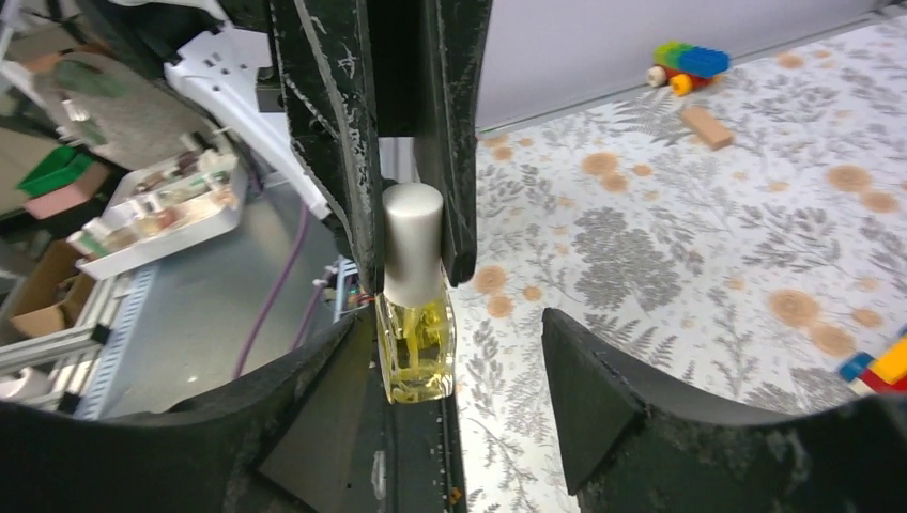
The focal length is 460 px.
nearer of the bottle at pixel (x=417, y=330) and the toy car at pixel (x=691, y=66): the bottle
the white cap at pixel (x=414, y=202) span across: 1.3 cm
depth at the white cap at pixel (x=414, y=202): 11.0 cm
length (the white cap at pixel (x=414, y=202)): 3.2 cm
